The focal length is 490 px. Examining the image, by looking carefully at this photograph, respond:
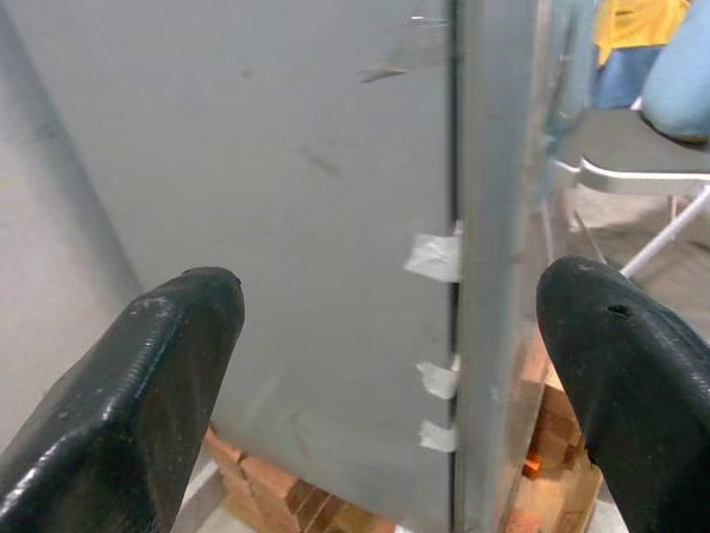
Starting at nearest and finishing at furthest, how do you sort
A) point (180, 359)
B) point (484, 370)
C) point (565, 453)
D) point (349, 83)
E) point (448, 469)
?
point (180, 359) → point (349, 83) → point (484, 370) → point (448, 469) → point (565, 453)

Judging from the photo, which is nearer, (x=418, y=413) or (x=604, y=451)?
(x=604, y=451)

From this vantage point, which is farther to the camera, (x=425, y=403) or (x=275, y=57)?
(x=425, y=403)

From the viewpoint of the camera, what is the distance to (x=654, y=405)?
0.065 meters

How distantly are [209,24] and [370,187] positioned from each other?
14.7 centimetres

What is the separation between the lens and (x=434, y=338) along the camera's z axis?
37.1cm

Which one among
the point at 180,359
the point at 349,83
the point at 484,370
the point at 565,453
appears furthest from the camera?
the point at 565,453

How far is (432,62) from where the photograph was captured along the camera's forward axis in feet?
0.809

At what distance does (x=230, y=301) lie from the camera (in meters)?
0.093

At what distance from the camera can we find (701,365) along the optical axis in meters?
0.062

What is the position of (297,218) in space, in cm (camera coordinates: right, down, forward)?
(-4.4, -3.7, 37.4)

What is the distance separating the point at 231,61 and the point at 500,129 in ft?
0.597

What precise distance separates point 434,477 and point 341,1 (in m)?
0.439

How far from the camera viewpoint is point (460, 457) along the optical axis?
0.457 m

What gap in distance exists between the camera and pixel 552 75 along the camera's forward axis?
272 millimetres

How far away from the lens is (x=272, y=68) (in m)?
0.303

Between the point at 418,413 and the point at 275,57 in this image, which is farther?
the point at 418,413

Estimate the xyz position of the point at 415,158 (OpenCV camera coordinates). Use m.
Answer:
(0.036, -0.064, 0.285)

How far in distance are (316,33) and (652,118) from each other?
3.488 ft

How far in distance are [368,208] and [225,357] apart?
0.245 m

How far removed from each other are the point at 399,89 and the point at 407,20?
0.117 feet

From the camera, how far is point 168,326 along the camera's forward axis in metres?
0.069

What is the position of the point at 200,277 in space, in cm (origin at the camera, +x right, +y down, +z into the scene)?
(-2.8, 0.2, 8.8)
